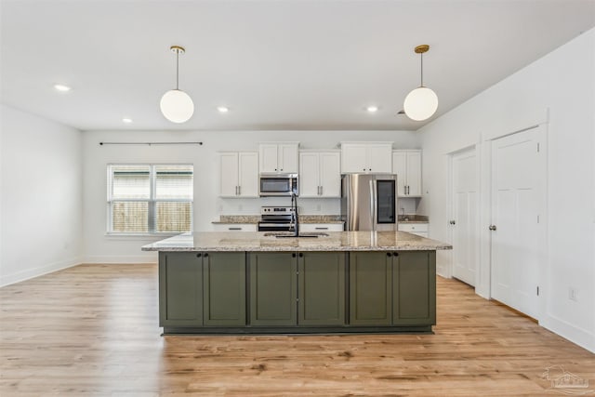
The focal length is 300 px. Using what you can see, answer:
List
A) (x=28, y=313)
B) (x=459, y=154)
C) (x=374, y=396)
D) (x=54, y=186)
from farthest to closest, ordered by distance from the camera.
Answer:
1. (x=54, y=186)
2. (x=459, y=154)
3. (x=28, y=313)
4. (x=374, y=396)

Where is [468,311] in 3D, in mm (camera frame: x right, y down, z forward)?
(1880, 1250, 3338)

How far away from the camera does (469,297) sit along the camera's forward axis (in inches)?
151

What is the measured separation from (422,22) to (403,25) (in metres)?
0.14

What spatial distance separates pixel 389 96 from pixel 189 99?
2.63 m

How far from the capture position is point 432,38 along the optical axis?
255 centimetres

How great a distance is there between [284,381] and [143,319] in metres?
1.86

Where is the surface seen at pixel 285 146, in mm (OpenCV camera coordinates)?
(-213, -953, 5547)

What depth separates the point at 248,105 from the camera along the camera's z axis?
173 inches

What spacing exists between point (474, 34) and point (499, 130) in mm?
1458

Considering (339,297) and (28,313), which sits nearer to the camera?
(339,297)

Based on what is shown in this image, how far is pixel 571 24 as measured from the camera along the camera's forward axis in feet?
7.81

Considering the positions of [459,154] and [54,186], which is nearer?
[459,154]

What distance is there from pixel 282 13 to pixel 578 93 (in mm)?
2573

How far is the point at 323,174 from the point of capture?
5.60m

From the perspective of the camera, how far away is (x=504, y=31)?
8.06ft

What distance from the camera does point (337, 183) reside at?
5598mm

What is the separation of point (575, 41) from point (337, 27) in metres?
2.07

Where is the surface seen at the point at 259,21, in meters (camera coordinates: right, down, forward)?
(-0.29, -1.36, 2.32)

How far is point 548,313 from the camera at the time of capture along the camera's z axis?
9.33ft

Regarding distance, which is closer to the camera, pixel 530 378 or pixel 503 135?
pixel 530 378

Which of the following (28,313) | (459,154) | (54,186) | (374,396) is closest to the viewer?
(374,396)

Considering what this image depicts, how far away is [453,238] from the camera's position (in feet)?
15.2
